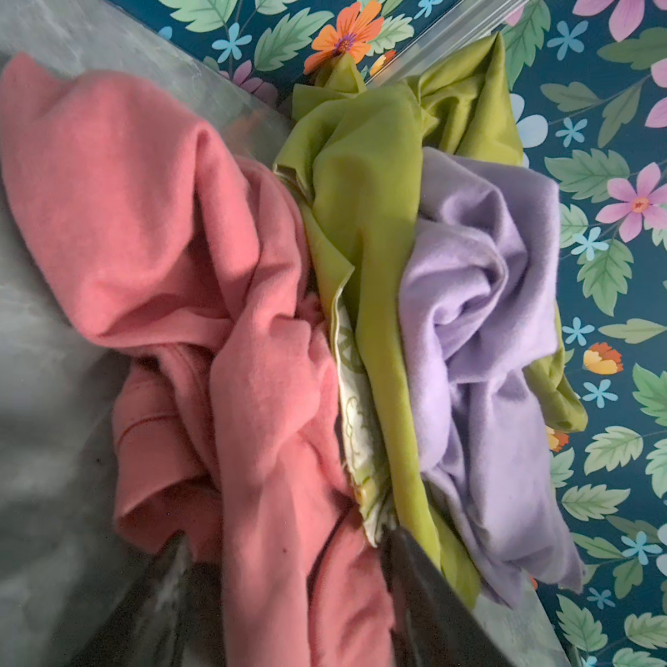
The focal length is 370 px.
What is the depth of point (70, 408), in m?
0.104
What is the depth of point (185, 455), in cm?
10.7
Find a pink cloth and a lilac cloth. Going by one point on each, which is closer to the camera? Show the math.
Pink cloth: at (161, 228), depth ≈ 10.8 cm
Lilac cloth: at (479, 274), depth ≈ 13.4 cm
Compare the depths: 10.8 < 13.4
Closer to the camera: pink cloth
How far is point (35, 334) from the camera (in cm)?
10.3
